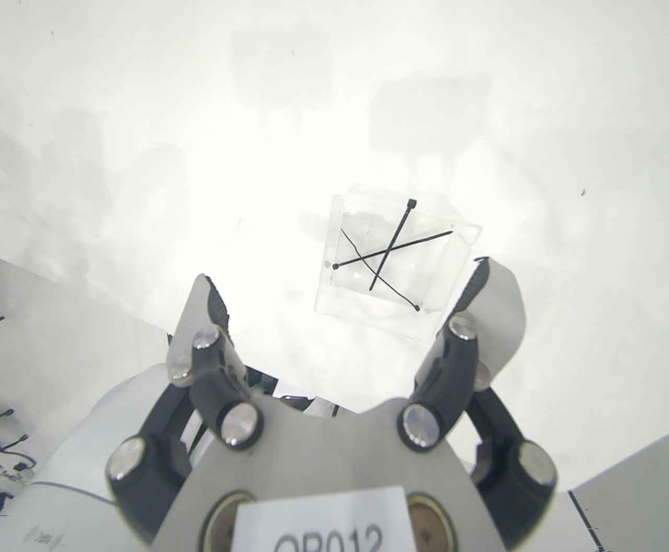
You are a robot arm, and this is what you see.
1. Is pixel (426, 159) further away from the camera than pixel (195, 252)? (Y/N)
N
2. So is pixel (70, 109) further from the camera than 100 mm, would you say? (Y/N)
Y
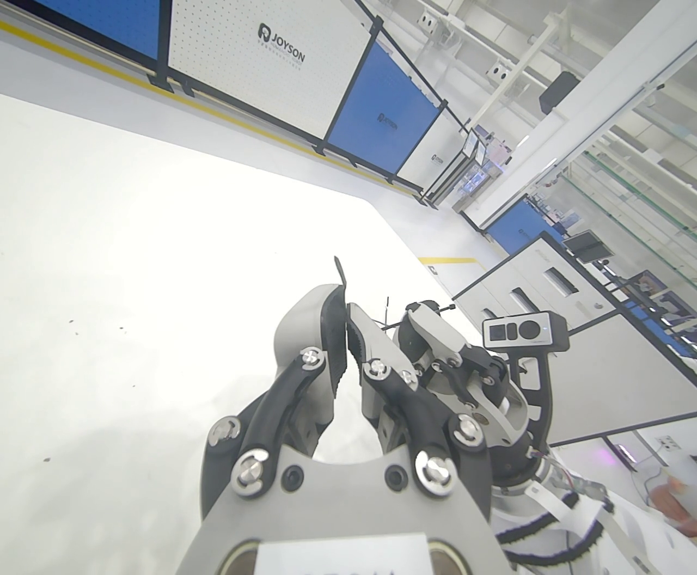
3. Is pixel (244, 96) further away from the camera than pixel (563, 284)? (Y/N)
Y
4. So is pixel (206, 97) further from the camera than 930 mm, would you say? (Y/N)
Y
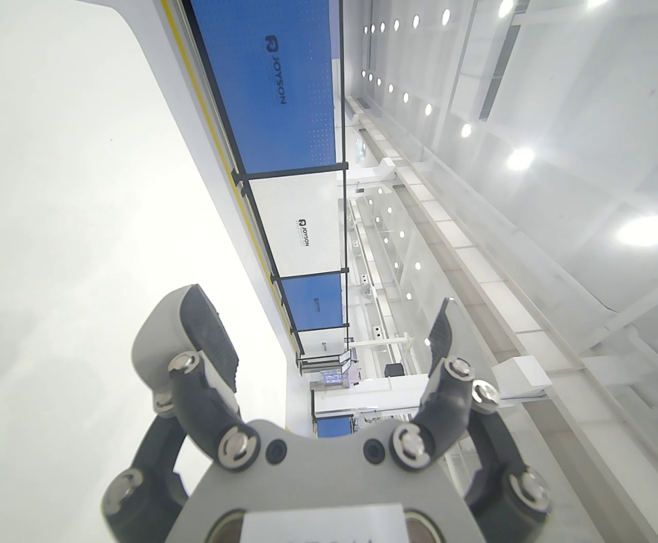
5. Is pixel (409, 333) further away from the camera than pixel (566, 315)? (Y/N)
Y
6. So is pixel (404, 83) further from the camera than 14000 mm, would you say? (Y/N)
N
